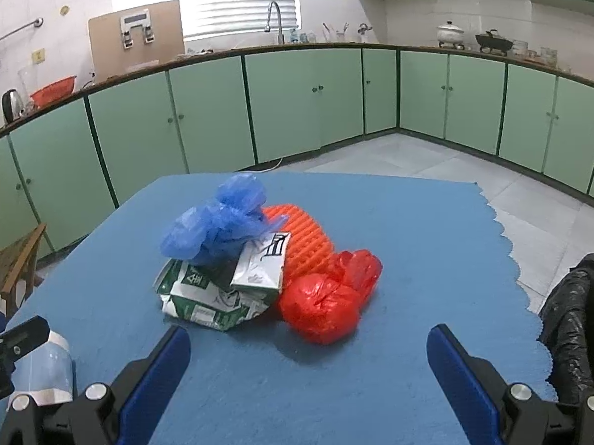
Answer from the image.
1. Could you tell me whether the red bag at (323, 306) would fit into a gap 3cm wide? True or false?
false
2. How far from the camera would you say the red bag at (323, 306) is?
The red bag at (323, 306) sits about 19.9cm away.
